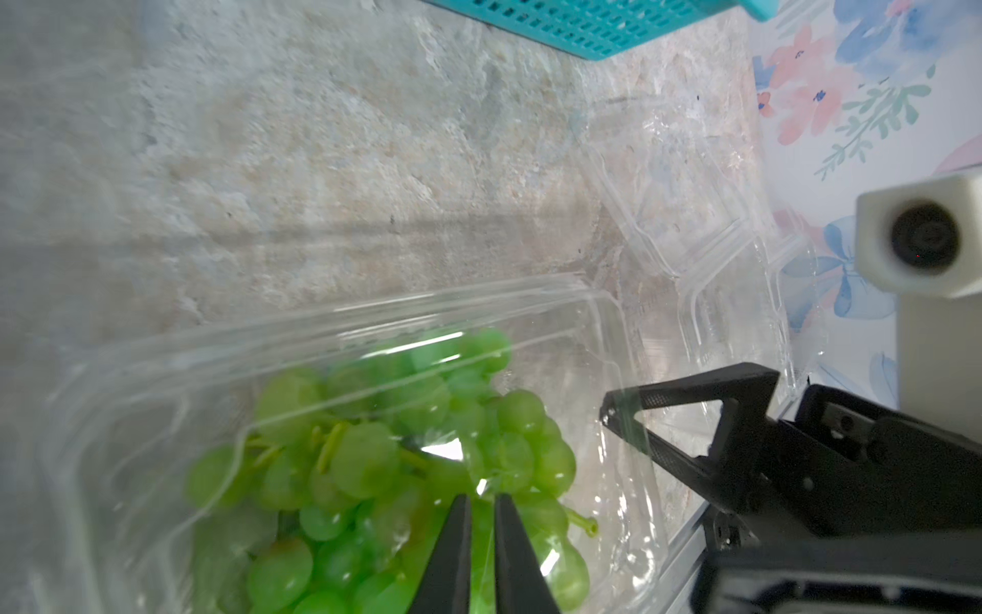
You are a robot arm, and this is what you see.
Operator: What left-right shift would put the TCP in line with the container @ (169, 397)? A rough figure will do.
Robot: Left: 11 centimeters
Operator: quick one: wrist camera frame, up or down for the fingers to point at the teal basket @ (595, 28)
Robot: Up
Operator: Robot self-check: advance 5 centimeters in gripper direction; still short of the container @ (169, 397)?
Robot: No
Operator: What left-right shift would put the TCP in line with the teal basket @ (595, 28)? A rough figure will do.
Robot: Right: 7 centimeters
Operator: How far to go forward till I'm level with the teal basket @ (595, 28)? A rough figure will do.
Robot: Approximately 21 centimeters
